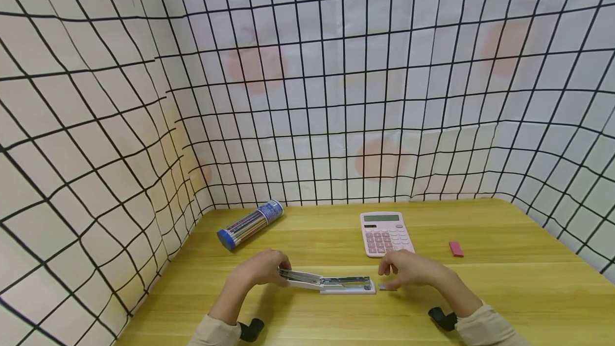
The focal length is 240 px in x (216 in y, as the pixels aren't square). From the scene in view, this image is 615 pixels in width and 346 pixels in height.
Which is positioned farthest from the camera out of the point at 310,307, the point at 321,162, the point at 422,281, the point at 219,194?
the point at 219,194

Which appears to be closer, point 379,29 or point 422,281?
point 422,281

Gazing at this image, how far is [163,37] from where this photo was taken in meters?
0.558

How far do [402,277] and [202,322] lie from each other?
0.360 metres

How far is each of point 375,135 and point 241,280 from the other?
528mm

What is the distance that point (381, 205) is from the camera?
77.5cm

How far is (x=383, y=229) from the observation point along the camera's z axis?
0.652 m

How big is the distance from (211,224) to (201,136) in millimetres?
313

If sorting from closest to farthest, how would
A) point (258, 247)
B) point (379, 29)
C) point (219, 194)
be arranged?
point (379, 29)
point (258, 247)
point (219, 194)

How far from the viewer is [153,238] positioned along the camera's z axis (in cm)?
52.8

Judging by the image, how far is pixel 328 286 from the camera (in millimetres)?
517

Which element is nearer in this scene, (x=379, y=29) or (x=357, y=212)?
(x=379, y=29)

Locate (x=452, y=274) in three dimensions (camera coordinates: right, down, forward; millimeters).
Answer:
(252, 197, 417)

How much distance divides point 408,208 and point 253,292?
0.521 metres

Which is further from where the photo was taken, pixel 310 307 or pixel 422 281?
pixel 310 307

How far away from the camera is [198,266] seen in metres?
0.605

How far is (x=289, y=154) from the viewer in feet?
2.364

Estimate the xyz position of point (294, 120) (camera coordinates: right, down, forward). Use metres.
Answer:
(-0.037, -0.166, 0.668)

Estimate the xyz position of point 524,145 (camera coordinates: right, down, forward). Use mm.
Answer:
(585, -83, 651)

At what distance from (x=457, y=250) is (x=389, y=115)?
41.7 centimetres

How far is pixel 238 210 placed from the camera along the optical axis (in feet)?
2.708

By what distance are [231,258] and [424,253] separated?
492 millimetres

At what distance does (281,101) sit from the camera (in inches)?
25.25
